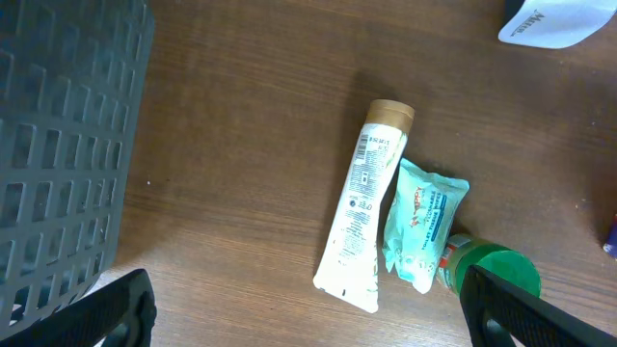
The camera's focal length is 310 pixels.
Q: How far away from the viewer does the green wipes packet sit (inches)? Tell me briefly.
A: The depth of the green wipes packet is 12.6 inches.
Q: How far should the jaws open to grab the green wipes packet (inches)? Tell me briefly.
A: To fit around the green wipes packet, the fingers should spread 2.5 inches.
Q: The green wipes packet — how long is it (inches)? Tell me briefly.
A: The physical length of the green wipes packet comes to roughly 4.5 inches.
